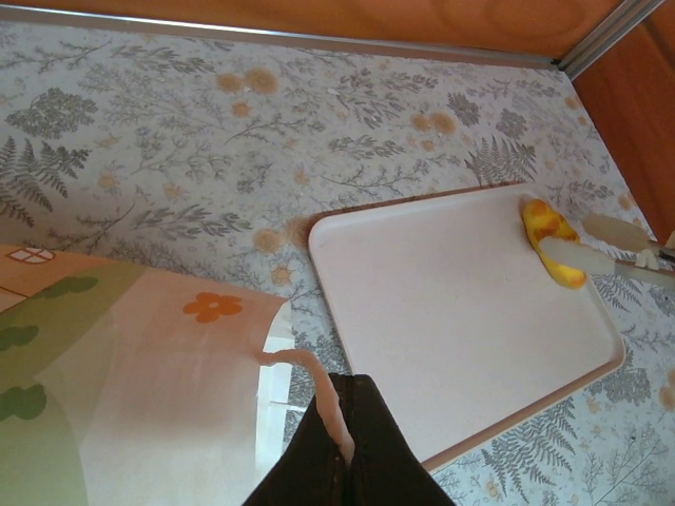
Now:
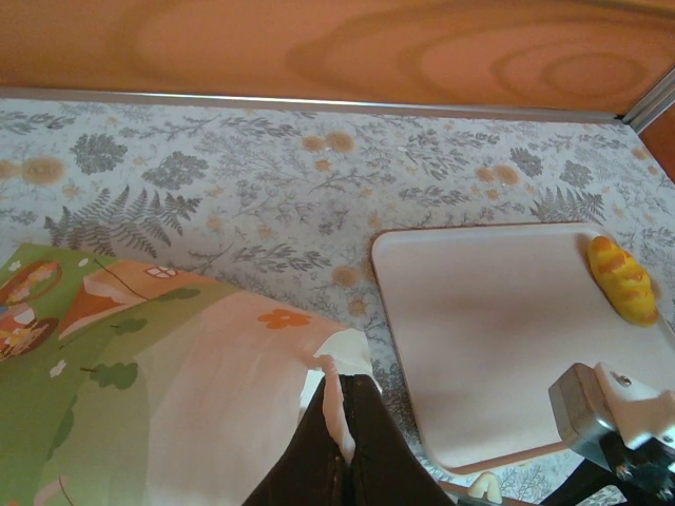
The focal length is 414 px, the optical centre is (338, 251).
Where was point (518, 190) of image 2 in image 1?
[454, 140]
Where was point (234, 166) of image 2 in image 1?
[132, 108]
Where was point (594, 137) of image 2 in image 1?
[531, 84]
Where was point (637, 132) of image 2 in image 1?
[571, 79]
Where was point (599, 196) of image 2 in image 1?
[532, 148]
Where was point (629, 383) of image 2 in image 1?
moved
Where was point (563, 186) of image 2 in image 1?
[499, 136]
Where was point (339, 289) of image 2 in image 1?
[260, 256]
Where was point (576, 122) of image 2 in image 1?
[514, 66]
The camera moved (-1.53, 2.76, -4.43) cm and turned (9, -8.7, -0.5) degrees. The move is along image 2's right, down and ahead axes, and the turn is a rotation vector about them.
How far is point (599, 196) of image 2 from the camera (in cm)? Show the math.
In image 1: (532, 148)
Lens distortion: small
With the camera's turn undone = (532, 148) rotated by (-9, 8.7, 0.5) degrees = (609, 211)
Disparity in y = 211 - 196 = 15 px
Pixels from centre = 211 - 251 = -40 px
Depth = (focal length * move down - pixels from centre * move ahead) / disparity = (414 * 2.76 - (-40) * (-4.43)) / 15 = (1142.64 - 177.2) / 15 = 965.44 / 15 = 64.4 cm
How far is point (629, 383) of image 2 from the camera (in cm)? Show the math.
In image 1: it moved, so can't triangulate
Depth by eye ~ 19.7 cm
